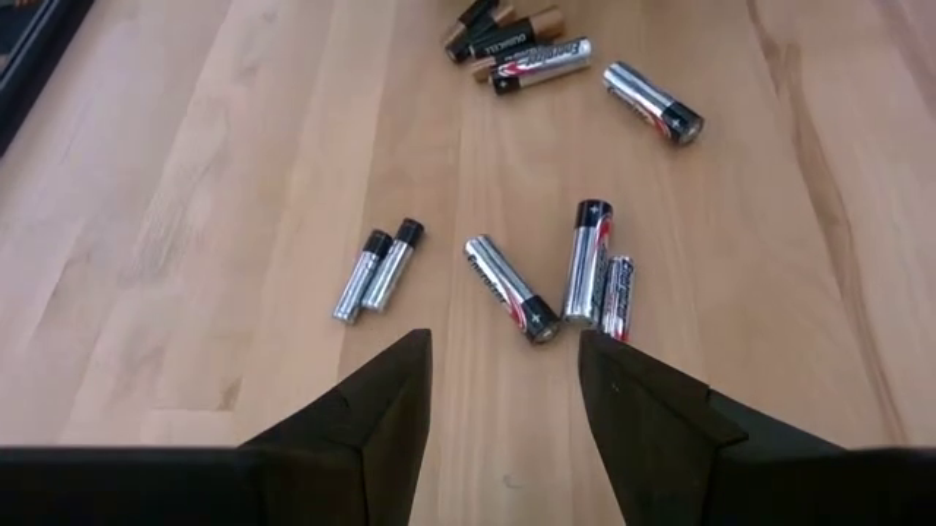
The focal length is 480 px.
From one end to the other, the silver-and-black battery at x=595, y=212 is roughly 49 millimeters.
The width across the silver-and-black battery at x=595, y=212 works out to 13 millimeters.
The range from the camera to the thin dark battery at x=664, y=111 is 196 millimeters.
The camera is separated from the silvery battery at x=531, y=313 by 173 millimeters.
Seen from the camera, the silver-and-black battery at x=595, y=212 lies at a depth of 183 millimeters.
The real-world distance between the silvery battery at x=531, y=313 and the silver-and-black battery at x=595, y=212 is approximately 47 millimeters.
